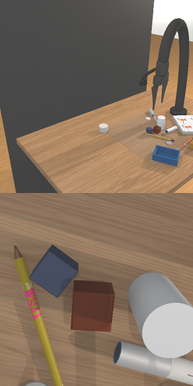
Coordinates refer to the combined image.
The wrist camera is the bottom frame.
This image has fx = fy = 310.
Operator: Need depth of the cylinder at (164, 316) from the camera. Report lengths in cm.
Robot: 17.4 cm
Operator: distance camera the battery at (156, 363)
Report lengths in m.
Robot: 0.233 m
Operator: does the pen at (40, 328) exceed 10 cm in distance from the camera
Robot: Yep
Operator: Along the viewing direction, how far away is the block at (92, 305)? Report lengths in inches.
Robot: 8.1 in
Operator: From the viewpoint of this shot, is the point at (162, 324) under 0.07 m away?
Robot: Nope
